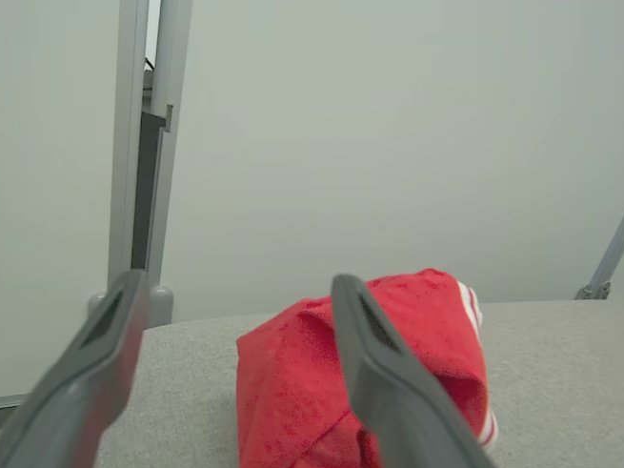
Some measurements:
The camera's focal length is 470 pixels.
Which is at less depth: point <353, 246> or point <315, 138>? Point <315, 138>, it seems.
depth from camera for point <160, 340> Maybe 37 cm.
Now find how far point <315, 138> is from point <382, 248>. They're about 25 cm apart.
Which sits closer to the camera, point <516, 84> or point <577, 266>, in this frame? That would be point <516, 84>.
